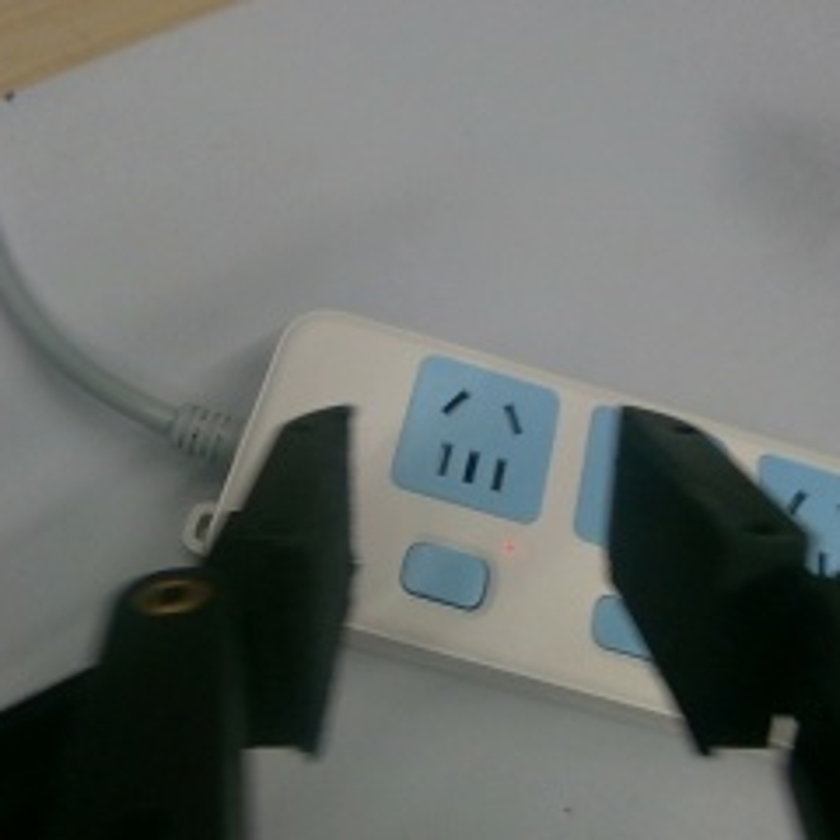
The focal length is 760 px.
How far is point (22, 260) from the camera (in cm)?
20.7
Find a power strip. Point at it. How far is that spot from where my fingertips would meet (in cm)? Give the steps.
Where the fingertips would meet: at (481, 470), depth ≈ 11.4 cm
Power strip: at (484, 600), depth ≈ 15.9 cm
Ahead = object depth - fingertip depth = 15.9 - 11.4 = 4.5 cm
Right of the fingertips ≈ 0.5 cm
Down from the fingertips ≈ 3.0 cm
Total distance = √(ahead² + right² + down²) = √(4.5² + 0.5² + 3.0²) = 5.4 cm
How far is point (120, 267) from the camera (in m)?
0.210
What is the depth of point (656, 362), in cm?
22.5
